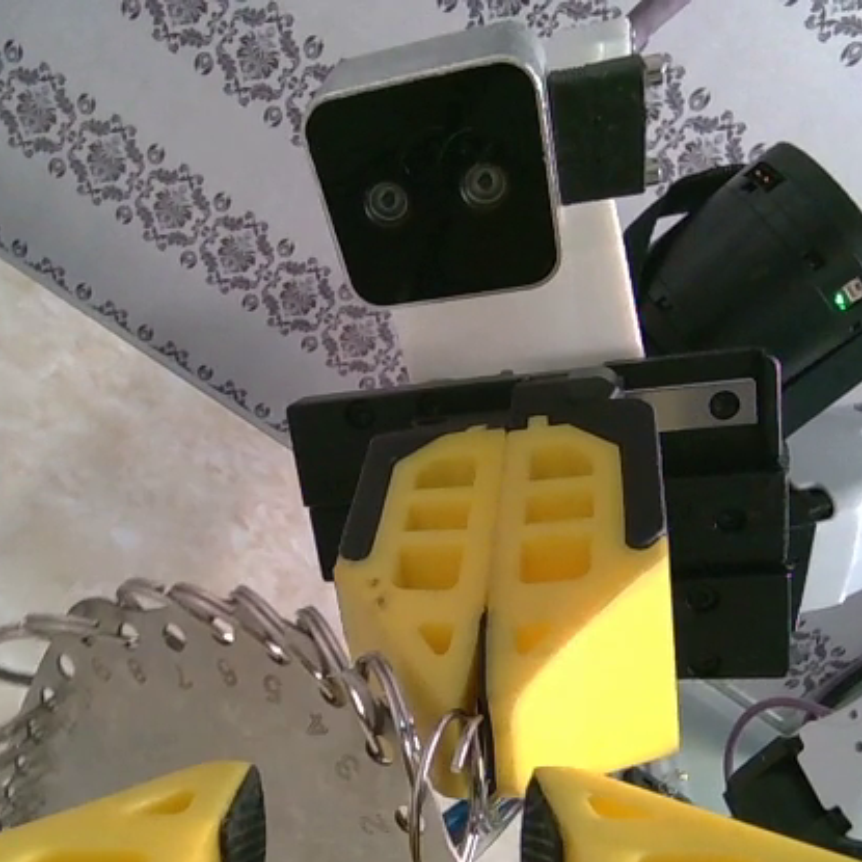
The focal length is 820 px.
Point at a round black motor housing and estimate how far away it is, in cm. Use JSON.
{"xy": [771, 264], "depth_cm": 21.6}
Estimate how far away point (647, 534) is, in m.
0.117
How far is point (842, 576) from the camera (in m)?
0.281
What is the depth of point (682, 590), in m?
0.171
